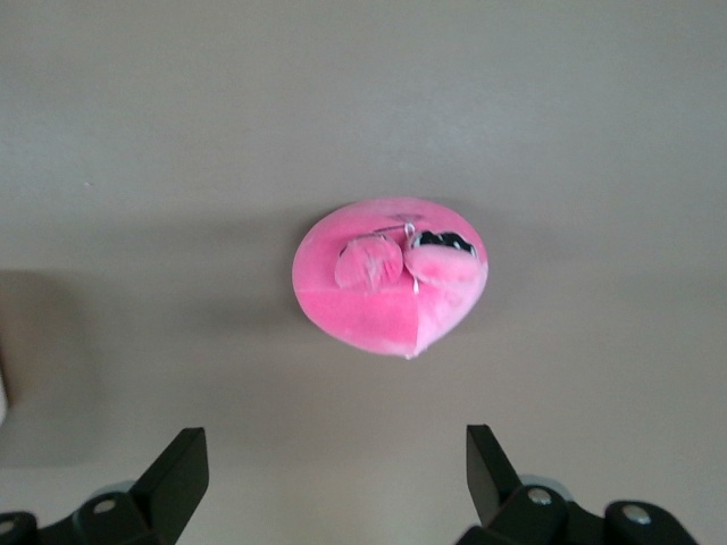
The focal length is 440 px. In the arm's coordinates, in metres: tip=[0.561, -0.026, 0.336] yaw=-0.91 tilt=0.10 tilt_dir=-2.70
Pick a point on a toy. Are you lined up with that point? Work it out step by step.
Toy: pixel (390, 271)
Going straight down, the gripper lands at: (356, 291)
Error right in the picture ≈ 0.027 m
Error up in the picture ≈ 0.021 m
Picture right, in the arm's axes = (cos(yaw), sin(yaw)) = (cos(-0.91), sin(-0.91)) = (0.614, -0.790)
Picture up, in the arm's axes = (-sin(yaw), cos(yaw)) = (0.790, 0.614)
Move = error right * picture right + error up * picture up = 0.027 * (0.614, -0.790) + 0.021 * (0.790, 0.614) = (0.033, -0.008) m
Goal = tip + move = (0.561, -0.026) + (0.033, -0.008) = (0.594, -0.034) m
Length of the move = sqrt(0.033^2 + (-0.008)^2) = 0.034 m
Lined up (within 0.02 m)? 0.034 >= 0.02, so no
